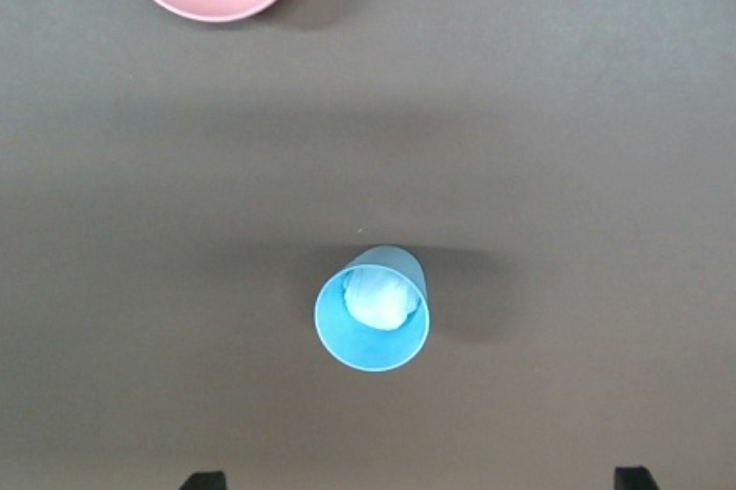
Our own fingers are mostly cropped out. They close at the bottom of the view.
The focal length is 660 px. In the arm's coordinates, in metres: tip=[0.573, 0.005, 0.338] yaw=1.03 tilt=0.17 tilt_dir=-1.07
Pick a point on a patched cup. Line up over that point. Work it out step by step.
Patched cup: at (372, 311)
Going straight down, the gripper lands at: (485, 202)
Gap right in the picture ≈ -0.083 m
Gap up in the picture ≈ -0.075 m
Picture right, in the arm's axes = (cos(yaw), sin(yaw)) = (cos(1.03), sin(1.03)) = (0.515, 0.857)
Picture up, in the arm's axes = (-sin(yaw), cos(yaw)) = (-0.857, 0.515)
Move = gap right * picture right + gap up * picture up = -0.083 * (0.515, 0.857) + (-0.075) * (-0.857, 0.515) = (0.022, -0.110) m
Goal = tip + move = (0.573, 0.005) + (0.022, -0.110) = (0.595, -0.105) m
Length of the move = sqrt(0.022^2 + (-0.110)^2) = 0.112 m
Lined up already (within 0.02 m)? 0.112 >= 0.02, so no
